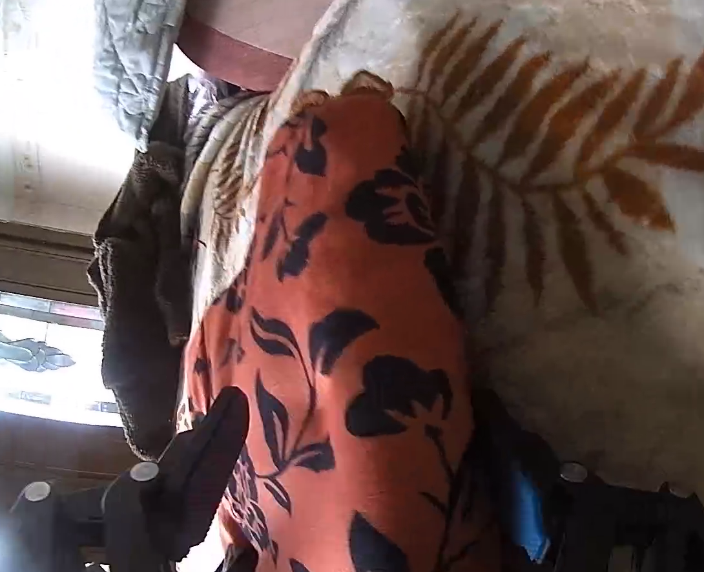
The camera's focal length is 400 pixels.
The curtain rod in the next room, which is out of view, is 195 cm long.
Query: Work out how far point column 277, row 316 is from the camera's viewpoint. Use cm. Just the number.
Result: 13.9
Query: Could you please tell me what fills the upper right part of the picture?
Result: It is a soft, cream-coloured blanket or cover with a large brown leaf design.
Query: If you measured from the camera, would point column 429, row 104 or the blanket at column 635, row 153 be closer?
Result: blanket at column 635, row 153
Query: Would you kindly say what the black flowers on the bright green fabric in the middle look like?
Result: The fabric with the black flowers is actually orange-red rather than green, and the flowers are bold, dark silhouettes.
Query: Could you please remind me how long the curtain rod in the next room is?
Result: 195 cm.
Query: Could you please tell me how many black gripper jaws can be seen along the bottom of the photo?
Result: Two gripper jaws.
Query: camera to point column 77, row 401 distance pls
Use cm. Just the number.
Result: 91.5
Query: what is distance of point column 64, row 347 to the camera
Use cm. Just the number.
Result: 95.1
